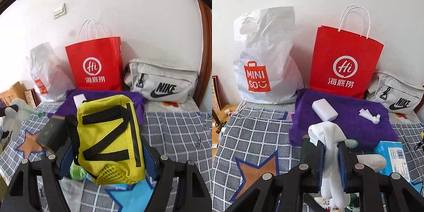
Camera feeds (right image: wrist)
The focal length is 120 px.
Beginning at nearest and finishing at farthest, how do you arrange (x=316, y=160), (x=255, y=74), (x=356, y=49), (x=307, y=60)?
1. (x=316, y=160)
2. (x=255, y=74)
3. (x=356, y=49)
4. (x=307, y=60)

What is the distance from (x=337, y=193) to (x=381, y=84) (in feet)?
1.534

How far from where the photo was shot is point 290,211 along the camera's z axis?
3.8 centimetres

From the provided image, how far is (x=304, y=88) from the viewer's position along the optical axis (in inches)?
17.59

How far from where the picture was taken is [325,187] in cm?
10.6

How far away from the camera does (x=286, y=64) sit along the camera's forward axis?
312 mm

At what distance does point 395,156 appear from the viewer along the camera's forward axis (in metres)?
0.260

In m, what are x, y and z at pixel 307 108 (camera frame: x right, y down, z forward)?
(-0.036, 0.009, 0.391)

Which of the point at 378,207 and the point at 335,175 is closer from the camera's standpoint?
the point at 378,207

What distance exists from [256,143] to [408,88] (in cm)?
63.5

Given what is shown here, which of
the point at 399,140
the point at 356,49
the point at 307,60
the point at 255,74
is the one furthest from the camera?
the point at 307,60

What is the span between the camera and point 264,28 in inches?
8.69

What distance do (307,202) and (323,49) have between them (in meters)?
0.426

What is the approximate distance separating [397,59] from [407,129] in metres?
0.349

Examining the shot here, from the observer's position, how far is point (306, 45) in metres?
0.438

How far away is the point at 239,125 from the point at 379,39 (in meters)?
0.630

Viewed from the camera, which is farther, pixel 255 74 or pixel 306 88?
pixel 306 88

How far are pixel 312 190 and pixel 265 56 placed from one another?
308 millimetres

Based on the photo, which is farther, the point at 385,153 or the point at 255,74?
the point at 255,74

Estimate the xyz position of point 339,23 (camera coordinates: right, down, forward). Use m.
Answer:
(0.075, -0.324, 0.377)

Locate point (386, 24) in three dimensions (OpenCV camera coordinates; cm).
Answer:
(27.6, -35.7, 36.1)

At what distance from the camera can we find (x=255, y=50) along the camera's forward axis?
255 millimetres

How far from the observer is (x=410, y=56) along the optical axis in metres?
0.442
